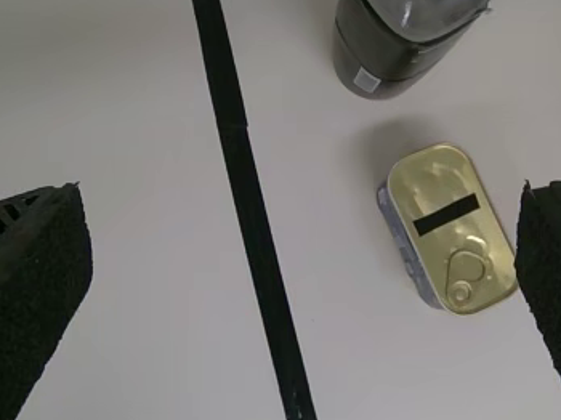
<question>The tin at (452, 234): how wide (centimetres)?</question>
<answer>6.2</answer>
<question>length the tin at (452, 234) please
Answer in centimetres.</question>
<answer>10.1</answer>
